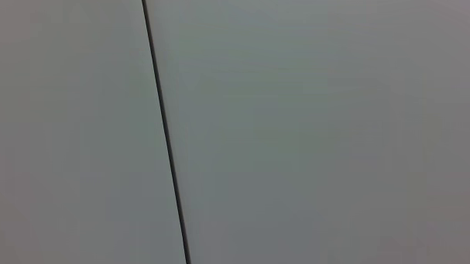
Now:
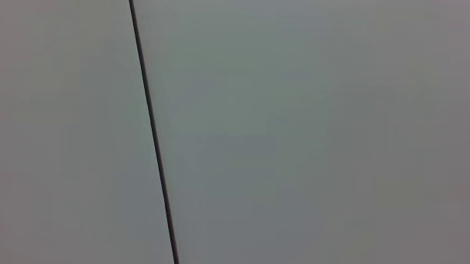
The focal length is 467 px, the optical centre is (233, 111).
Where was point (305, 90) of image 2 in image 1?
[319, 123]
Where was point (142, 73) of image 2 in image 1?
[161, 107]
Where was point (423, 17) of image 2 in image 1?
[433, 52]
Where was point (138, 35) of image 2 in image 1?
[157, 70]
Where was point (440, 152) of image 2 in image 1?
[453, 185]
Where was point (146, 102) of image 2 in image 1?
[165, 135]
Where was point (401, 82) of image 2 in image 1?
[413, 115]
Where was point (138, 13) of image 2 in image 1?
[158, 49]
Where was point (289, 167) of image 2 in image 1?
[304, 199]
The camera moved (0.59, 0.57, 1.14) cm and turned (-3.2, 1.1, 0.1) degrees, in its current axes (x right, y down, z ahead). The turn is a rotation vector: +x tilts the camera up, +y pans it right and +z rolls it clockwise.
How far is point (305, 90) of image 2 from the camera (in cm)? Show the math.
Same point in image 1: (319, 123)
Lens distortion: small
Corrected for the turn = (319, 123) rotated by (3.2, -1.1, -0.1) degrees = (310, 97)
Shift in y = 97 − 90 = 7 px, too small to triangulate
Estimated depth ≈ 40.3 cm
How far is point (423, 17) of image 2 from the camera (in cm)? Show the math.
Same point in image 1: (433, 52)
Lens distortion: small
Corrected for the turn = (433, 52) rotated by (3.2, -1.1, -0.1) degrees = (424, 26)
Shift in y = 26 − 17 = 9 px, too small to triangulate
Estimated depth ≈ 43.8 cm
